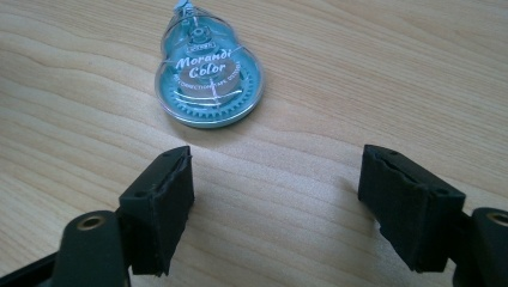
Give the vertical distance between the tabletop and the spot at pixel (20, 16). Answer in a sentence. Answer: It's 0 mm up.
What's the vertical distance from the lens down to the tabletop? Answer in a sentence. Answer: It's 104 mm up.
